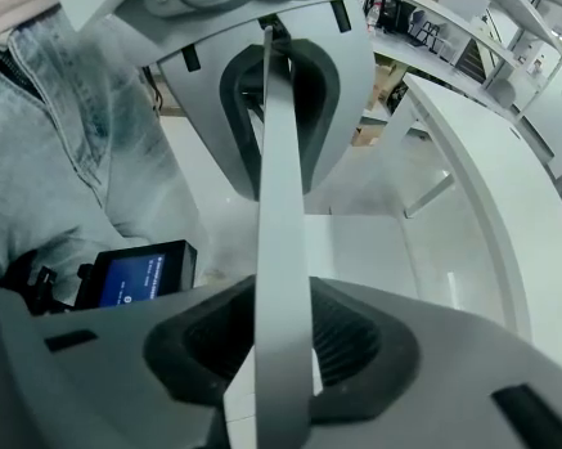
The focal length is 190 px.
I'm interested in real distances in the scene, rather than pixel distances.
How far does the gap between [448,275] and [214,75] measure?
1499mm

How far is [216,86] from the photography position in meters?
0.07

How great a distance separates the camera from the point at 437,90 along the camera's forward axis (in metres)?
0.36

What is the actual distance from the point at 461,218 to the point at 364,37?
178.5 centimetres

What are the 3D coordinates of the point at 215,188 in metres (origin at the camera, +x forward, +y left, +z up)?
(1.040, 0.371, 0.194)

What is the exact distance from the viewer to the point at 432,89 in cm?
35.3

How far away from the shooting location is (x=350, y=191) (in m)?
0.86

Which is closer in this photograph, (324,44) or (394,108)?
(324,44)

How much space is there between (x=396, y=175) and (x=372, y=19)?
1053 millimetres

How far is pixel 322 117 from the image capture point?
0.08m

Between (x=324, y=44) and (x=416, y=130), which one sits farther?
(x=416, y=130)

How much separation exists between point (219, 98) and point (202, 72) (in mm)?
13

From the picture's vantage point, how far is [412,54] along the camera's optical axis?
85.0 centimetres

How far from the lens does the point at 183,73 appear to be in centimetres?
6.0

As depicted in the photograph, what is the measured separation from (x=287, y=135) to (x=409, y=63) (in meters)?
1.47

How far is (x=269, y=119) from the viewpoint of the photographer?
0.10 meters

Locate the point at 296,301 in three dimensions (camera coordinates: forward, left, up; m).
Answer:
(0.084, -0.007, -0.034)

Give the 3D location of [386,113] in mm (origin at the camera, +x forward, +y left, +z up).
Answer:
(1230, -842, 833)

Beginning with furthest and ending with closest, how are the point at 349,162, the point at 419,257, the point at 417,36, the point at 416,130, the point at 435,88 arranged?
the point at 417,36, the point at 416,130, the point at 349,162, the point at 419,257, the point at 435,88

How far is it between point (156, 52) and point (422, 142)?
82.57 inches

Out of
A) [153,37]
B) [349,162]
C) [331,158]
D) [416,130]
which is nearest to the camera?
[153,37]

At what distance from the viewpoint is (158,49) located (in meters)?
0.05

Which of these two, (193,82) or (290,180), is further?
(290,180)
